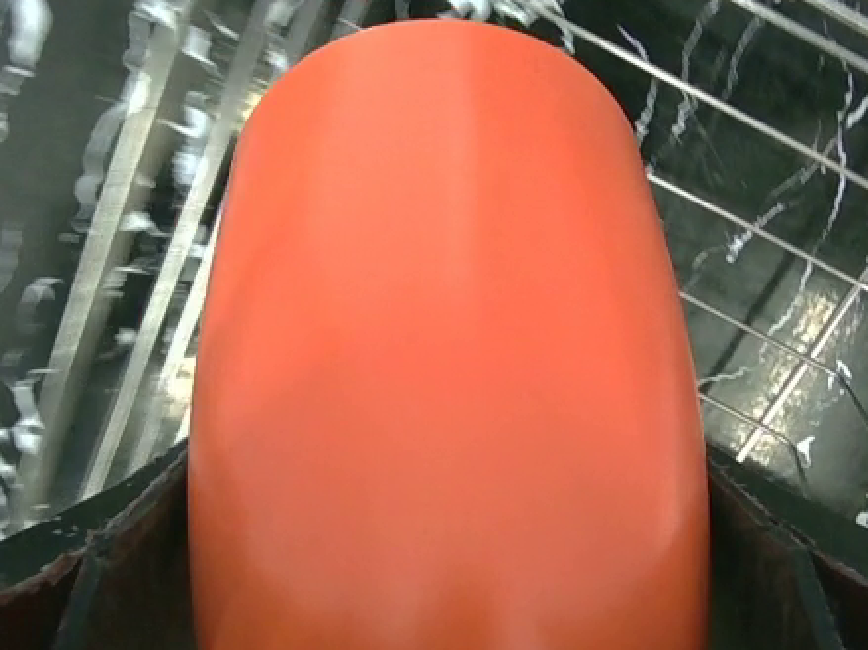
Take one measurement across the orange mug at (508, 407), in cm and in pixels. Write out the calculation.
Physical size ≈ 6.9 cm
Edge pixels: (193, 410), (697, 406)
Size in pixels = √((697 − 193)² + (410 − 406)²) = 504 px
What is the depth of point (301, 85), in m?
0.12
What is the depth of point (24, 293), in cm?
31.2
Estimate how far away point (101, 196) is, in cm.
29.7
